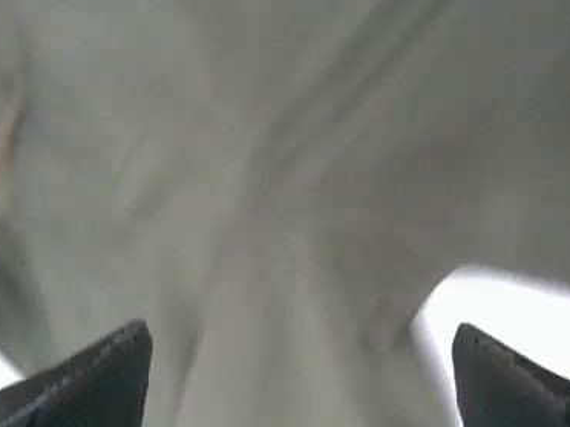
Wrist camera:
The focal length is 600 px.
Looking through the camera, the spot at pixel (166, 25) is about 29.9 centimetres away.
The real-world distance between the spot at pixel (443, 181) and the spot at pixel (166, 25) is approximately 15.5 centimetres.
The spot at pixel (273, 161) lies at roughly 27.8 centimetres from the camera.
